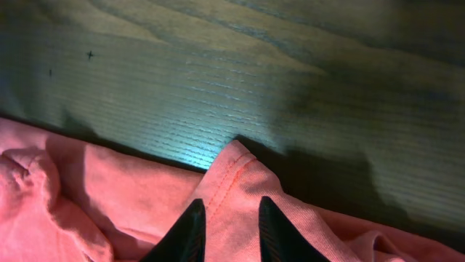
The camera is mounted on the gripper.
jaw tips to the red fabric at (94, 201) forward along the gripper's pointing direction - 5.5 centimetres
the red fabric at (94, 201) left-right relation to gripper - Left
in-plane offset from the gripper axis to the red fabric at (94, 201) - Left: 9.4 centimetres / down: 4.1 centimetres
